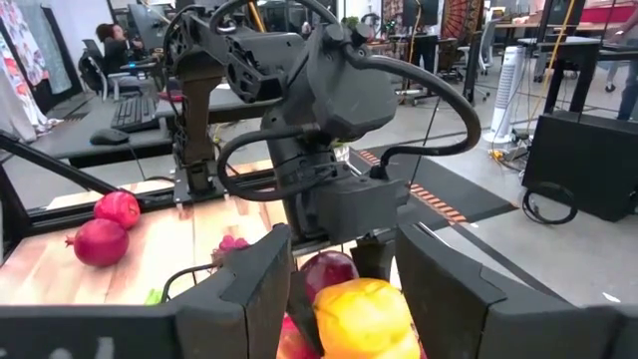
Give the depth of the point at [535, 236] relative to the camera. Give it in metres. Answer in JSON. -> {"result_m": 1.88}
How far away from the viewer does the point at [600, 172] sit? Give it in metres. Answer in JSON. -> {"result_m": 1.91}
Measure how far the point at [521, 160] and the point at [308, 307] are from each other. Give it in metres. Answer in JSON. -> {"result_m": 3.15}
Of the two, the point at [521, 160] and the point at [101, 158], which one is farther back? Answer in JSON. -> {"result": "point at [521, 160]"}
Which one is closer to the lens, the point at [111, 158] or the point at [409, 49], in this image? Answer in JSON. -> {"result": "point at [111, 158]"}
